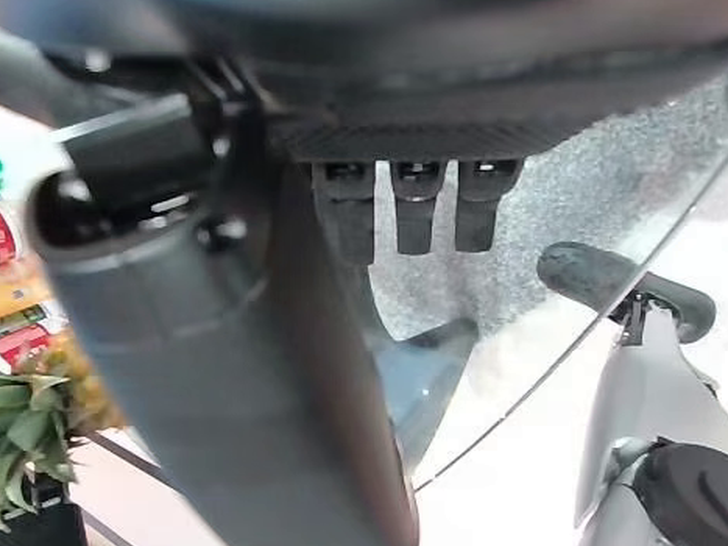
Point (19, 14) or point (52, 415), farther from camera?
Point (52, 415) is the farther one.
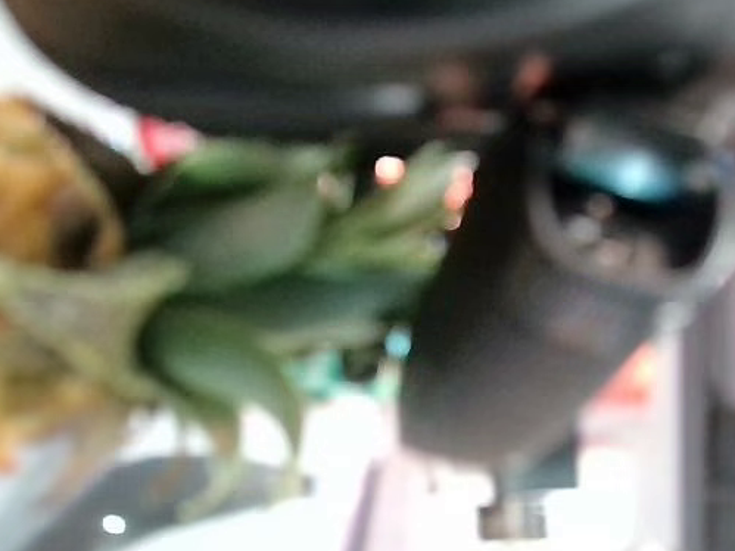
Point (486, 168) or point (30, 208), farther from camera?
Point (30, 208) is the farther one.
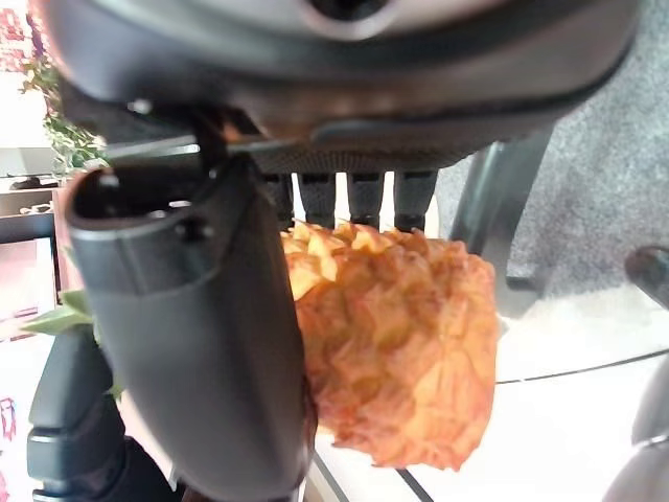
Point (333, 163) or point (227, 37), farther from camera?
Point (333, 163) is the farther one.
